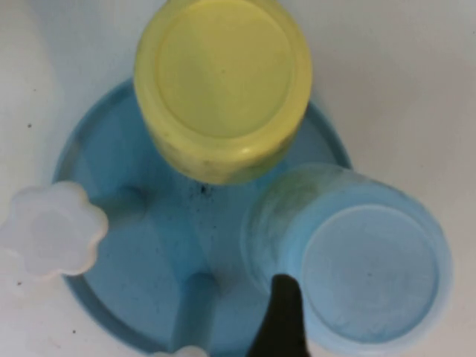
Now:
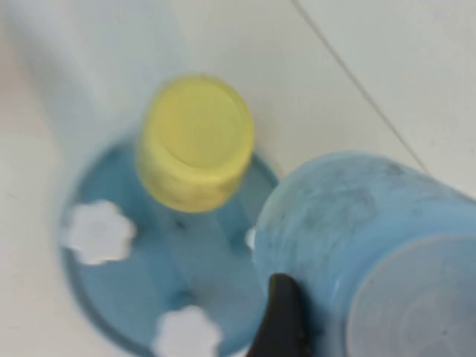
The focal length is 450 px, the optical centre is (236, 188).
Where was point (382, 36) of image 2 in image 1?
out of view
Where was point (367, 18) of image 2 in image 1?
out of view
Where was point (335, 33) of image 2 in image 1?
out of view
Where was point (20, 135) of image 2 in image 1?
[29, 44]
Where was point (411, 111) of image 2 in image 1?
out of view
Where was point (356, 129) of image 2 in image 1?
out of view
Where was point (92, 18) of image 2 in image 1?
out of view
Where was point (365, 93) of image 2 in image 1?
out of view
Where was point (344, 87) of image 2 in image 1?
out of view
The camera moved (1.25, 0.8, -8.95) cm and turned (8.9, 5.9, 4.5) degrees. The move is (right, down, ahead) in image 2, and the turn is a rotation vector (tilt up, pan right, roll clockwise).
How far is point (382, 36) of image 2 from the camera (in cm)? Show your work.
Match in image 1: out of view, so can't triangulate
Depth by eye ≈ 41.9 cm
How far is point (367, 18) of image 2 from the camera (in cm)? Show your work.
Match in image 1: out of view, so can't triangulate
Depth by eye ≈ 41.9 cm
